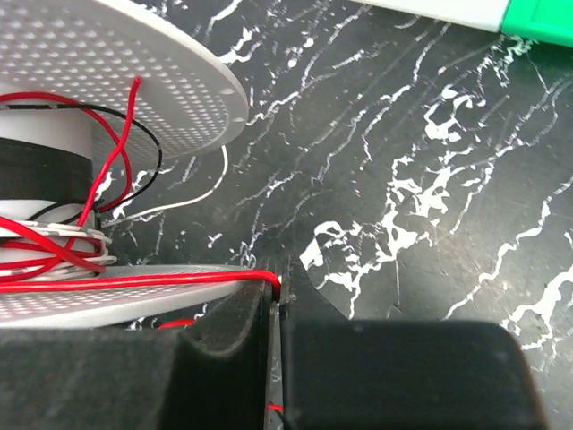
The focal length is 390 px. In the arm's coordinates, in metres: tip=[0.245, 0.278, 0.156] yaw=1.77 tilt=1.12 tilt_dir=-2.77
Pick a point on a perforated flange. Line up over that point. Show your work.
Perforated flange: pixel (69, 48)
Spot straight below the gripper: (351, 283)
Error right in the picture ≈ -0.040 m
Error up in the picture ≈ 0.058 m
Picture right, in the arm's axes = (cos(yaw), sin(yaw)) = (cos(1.77), sin(1.77)) = (-0.198, 0.980)
Picture up, in the arm's axes = (-sin(yaw), cos(yaw)) = (-0.980, -0.198)
Move = error right × picture right + error up × picture up = -0.040 × (-0.198, 0.980) + 0.058 × (-0.980, -0.198) = (-0.049, -0.051) m
Target = tip + move = (0.245, 0.278) + (-0.049, -0.051) = (0.196, 0.227) m
Length of the move = √((-0.049)² + (-0.051)²) = 0.071 m
Lined up before moving (within 0.02 m)? 0.071 ≥ 0.02, so no
